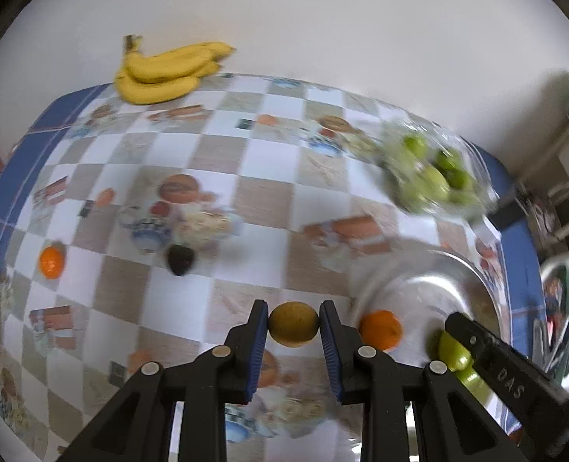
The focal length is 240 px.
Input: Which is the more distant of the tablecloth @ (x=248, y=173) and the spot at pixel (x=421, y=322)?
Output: The tablecloth @ (x=248, y=173), by depth.
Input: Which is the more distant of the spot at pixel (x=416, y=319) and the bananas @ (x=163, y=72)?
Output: The bananas @ (x=163, y=72), by depth.
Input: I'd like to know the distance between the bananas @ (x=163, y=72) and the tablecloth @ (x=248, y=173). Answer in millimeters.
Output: I'd say 243 millimeters.
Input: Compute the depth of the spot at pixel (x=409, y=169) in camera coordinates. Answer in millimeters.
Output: The depth is 263 millimeters.
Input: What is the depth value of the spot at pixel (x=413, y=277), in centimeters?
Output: Its depth is about 23.1 centimeters.
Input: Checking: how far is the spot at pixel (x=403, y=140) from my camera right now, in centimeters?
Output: I'd say 28.8 centimeters.
